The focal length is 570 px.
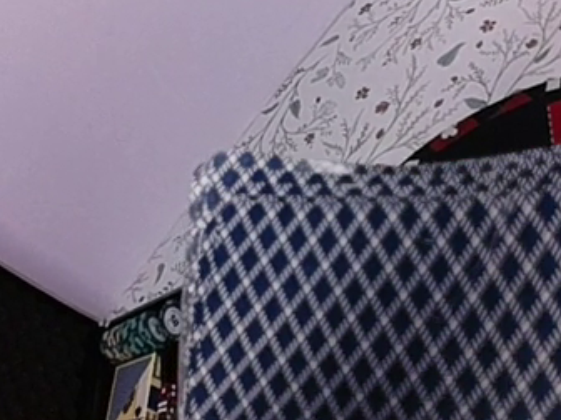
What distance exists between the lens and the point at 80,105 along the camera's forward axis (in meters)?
0.57

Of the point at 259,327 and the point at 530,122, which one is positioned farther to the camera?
the point at 530,122

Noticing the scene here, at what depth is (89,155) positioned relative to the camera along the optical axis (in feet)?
1.96

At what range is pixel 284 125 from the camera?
24.41 inches

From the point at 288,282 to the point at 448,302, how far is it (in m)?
0.02

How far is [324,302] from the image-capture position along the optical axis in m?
0.07

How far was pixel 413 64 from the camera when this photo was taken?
0.52 m

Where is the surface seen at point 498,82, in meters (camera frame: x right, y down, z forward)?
(0.179, -0.104, 0.436)

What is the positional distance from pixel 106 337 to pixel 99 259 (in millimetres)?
115

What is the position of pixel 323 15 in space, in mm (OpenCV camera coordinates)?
(49, -236, 664)

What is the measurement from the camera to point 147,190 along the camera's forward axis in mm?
644

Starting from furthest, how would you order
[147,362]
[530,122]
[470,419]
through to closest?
[147,362] > [530,122] > [470,419]

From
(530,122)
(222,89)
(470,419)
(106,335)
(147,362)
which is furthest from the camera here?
(222,89)

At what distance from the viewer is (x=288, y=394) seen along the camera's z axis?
67 mm

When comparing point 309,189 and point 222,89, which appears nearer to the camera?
point 309,189

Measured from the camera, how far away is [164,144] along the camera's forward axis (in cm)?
63.3

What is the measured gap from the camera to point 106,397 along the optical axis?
0.54 meters

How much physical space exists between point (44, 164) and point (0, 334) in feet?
0.61

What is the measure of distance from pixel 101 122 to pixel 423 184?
1.884 feet

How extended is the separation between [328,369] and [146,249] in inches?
24.76

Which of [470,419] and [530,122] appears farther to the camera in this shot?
[530,122]

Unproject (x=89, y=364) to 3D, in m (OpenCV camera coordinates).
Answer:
(-0.201, 0.163, 0.562)

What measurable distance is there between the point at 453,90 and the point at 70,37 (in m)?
0.38
